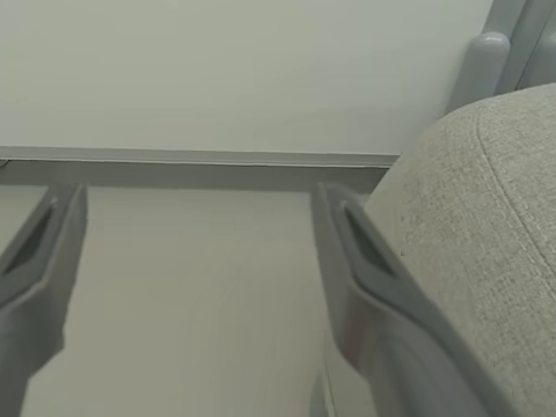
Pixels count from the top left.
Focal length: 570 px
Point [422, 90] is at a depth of 61.6 cm.
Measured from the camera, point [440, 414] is 7.0 cm away.
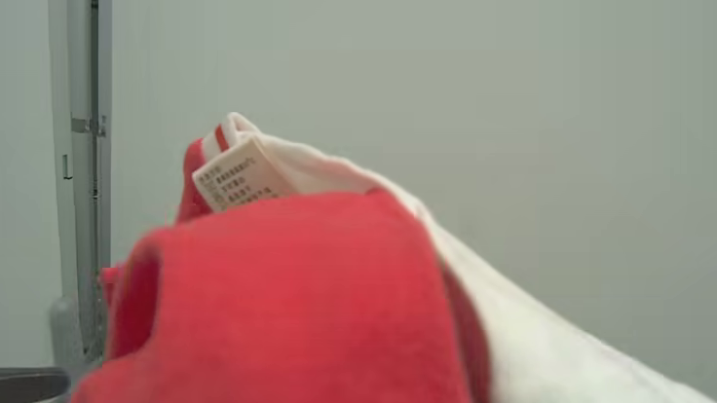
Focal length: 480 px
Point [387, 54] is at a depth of 58.1 cm.
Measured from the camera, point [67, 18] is 62.8 cm away.
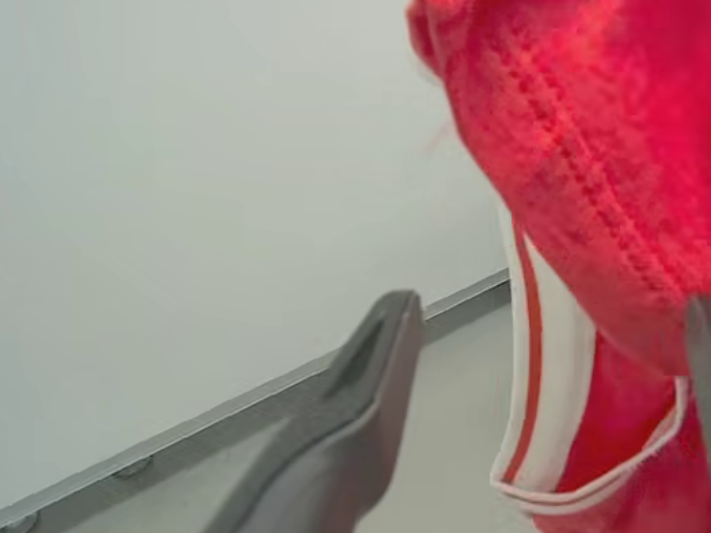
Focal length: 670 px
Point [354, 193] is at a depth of 68.0 cm.
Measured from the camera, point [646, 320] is 11.2 cm away.
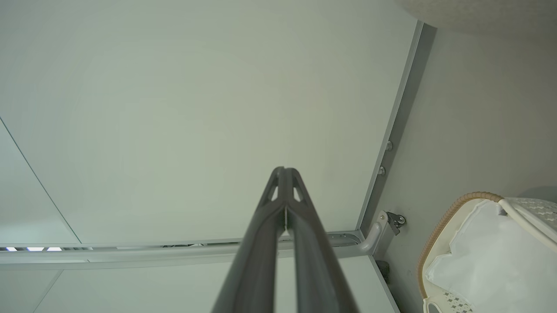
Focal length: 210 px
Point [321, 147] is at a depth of 70.8 cm.
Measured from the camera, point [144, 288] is 66.5 cm away.
